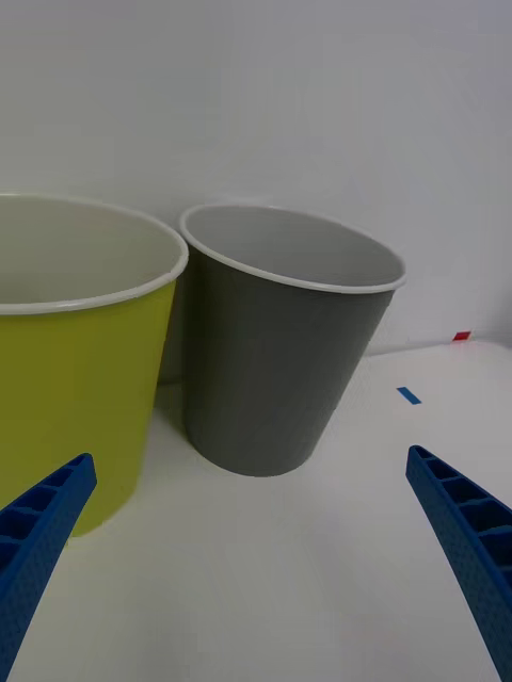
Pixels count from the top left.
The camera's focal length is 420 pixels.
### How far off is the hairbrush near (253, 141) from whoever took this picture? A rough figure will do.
I don't see the hairbrush anywhere in the frame.

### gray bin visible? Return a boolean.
true

